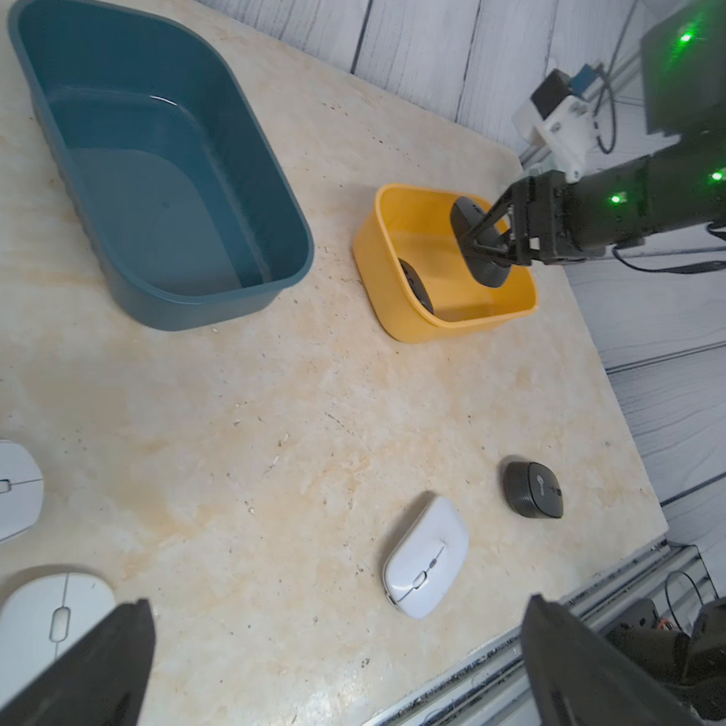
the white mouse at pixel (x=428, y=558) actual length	0.097 meters
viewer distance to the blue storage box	0.361 meters
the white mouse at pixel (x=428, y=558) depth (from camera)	0.344 meters
